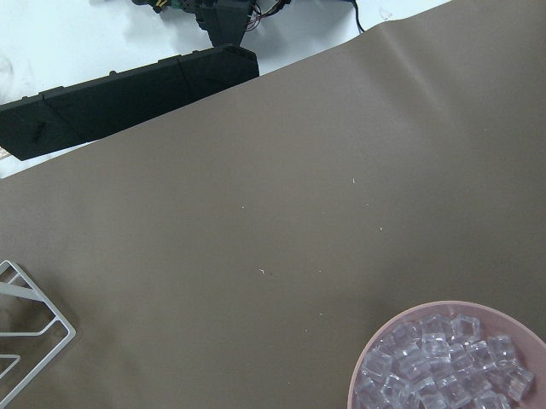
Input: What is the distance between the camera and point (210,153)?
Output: 53.6 centimeters
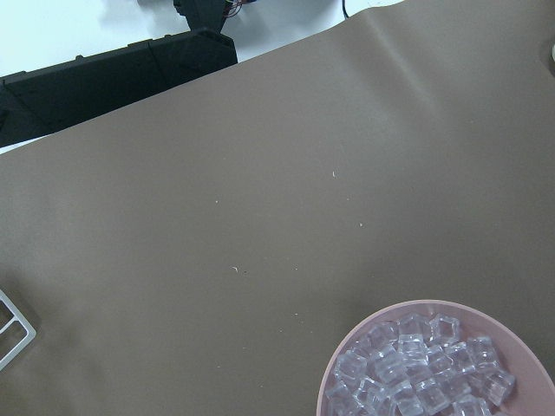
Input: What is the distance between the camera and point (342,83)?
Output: 53.7 centimeters
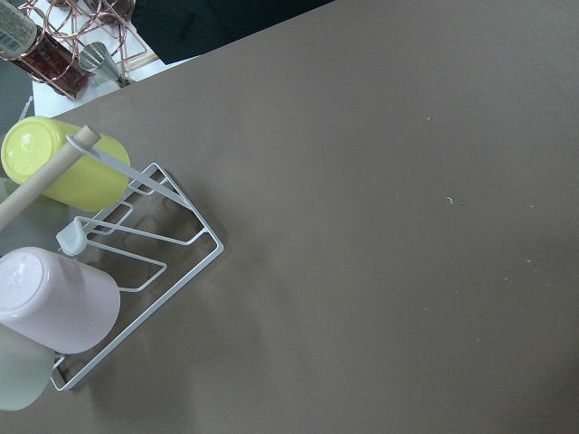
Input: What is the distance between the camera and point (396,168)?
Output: 41.7 centimeters
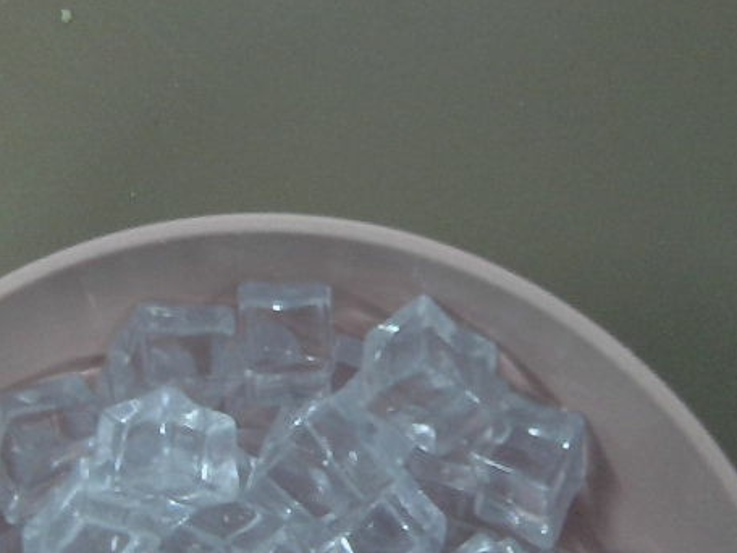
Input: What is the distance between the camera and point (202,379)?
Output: 16.5 centimeters
